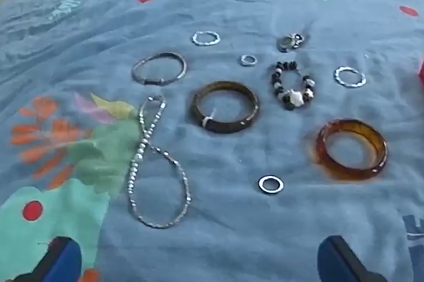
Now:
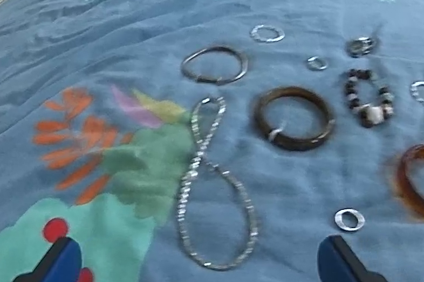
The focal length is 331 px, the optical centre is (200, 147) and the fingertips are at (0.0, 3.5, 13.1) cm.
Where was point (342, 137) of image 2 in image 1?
[266, 119]
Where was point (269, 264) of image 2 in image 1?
[202, 221]
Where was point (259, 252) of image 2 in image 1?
[193, 212]
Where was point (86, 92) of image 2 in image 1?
[52, 99]
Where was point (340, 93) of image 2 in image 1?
[267, 83]
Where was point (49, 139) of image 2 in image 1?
[23, 139]
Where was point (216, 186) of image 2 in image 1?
[158, 165]
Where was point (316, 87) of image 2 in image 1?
[246, 80]
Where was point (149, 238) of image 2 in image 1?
[105, 208]
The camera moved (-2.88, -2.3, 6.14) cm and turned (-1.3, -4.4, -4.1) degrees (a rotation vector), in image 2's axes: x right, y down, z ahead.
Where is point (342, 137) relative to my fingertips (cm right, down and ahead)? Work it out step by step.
Match in image 1: (266, 119)
Lens distortion: too large to triangulate
Estimated depth ≈ 28.0 cm
Right of the camera ≈ 12.8 cm
Down from the camera ≈ -0.9 cm
From the fingertips = (right, down, depth) - fingertips = (12.8, -0.9, 28.0) - (0.0, 3.5, 13.1) = (12.8, -4.4, 14.9) cm
If I closed now, would that point be between the fingertips? no
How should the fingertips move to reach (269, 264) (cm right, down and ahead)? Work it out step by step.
Match in image 1: (202, 221)
Lens distortion: too large to triangulate
Estimated depth ≈ 21.1 cm
Right of the camera ≈ 4.7 cm
Down from the camera ≈ 7.9 cm
From the fingertips = (right, down, depth) - fingertips = (4.7, 7.9, 21.1) - (0.0, 3.5, 13.1) = (4.7, 4.4, 8.0) cm
If I closed now, would that point be between the fingertips? no
